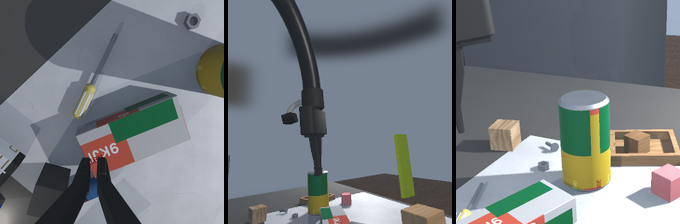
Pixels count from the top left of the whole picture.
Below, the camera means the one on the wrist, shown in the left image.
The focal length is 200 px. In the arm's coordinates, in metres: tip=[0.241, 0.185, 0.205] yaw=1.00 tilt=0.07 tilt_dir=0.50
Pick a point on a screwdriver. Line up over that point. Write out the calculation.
Screwdriver: pixel (90, 87)
Spot straight below the gripper: (92, 116)
Error right in the picture: about 0.000 m
Error up in the picture: about 0.040 m
Picture right, in the arm's axes = (cos(yaw), sin(yaw)) = (cos(1.00), sin(1.00)) = (0.540, 0.841)
Picture up, in the arm's axes = (-sin(yaw), cos(yaw)) = (-0.841, 0.540)
Move = error right * picture right + error up * picture up = 0.000 * (0.540, 0.841) + 0.040 * (-0.841, 0.540) = (-0.034, 0.022) m
Goal = tip + move = (0.241, 0.185) + (-0.034, 0.022) = (0.207, 0.207) m
Length of the move = sqrt((-0.034)^2 + 0.022^2) = 0.040 m
Lined up already (within 0.02 m)? 0.040 >= 0.02, so no
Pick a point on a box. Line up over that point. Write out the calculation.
Box: pixel (134, 132)
Spot straight below the gripper: (92, 116)
Error right in the picture: about 0.049 m
Error up in the picture: about -0.012 m
Picture right, in the arm's axes = (cos(yaw), sin(yaw)) = (cos(1.00), sin(1.00)) = (0.540, 0.841)
Picture up, in the arm's axes = (-sin(yaw), cos(yaw)) = (-0.841, 0.540)
Move = error right * picture right + error up * picture up = 0.049 * (0.540, 0.841) + (-0.012) * (-0.841, 0.540) = (0.037, 0.035) m
Goal = tip + move = (0.241, 0.185) + (0.037, 0.035) = (0.278, 0.220) m
Length of the move = sqrt(0.037^2 + 0.035^2) = 0.051 m
Lined up already (within 0.02 m)? 0.051 >= 0.02, so no
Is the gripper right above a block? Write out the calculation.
Block: pixel (48, 188)
Spot straight below the gripper: (92, 116)
Error right in the picture: about -0.051 m
Error up in the picture: about -0.067 m
Picture right, in the arm's axes = (cos(yaw), sin(yaw)) = (cos(1.00), sin(1.00)) = (0.540, 0.841)
Picture up, in the arm's axes = (-sin(yaw), cos(yaw)) = (-0.841, 0.540)
Move = error right * picture right + error up * picture up = -0.051 * (0.540, 0.841) + (-0.067) * (-0.841, 0.540) = (0.029, -0.079) m
Goal = tip + move = (0.241, 0.185) + (0.029, -0.079) = (0.270, 0.106) m
Length of the move = sqrt(0.029^2 + (-0.079)^2) = 0.084 m
Lined up (within 0.02 m)? 0.084 >= 0.02, so no
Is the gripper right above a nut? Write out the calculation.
Nut: pixel (195, 19)
Spot straight below the gripper: (92, 116)
Error right in the picture: about 0.129 m
Error up in the picture: about 0.117 m
Picture right, in the arm's axes = (cos(yaw), sin(yaw)) = (cos(1.00), sin(1.00)) = (0.540, 0.841)
Picture up, in the arm's axes = (-sin(yaw), cos(yaw)) = (-0.841, 0.540)
Move = error right * picture right + error up * picture up = 0.129 * (0.540, 0.841) + 0.117 * (-0.841, 0.540) = (-0.029, 0.172) m
Goal = tip + move = (0.241, 0.185) + (-0.029, 0.172) = (0.212, 0.357) m
Length of the move = sqrt((-0.029)^2 + 0.172^2) = 0.174 m
Lined up (within 0.02 m)? 0.174 >= 0.02, so no
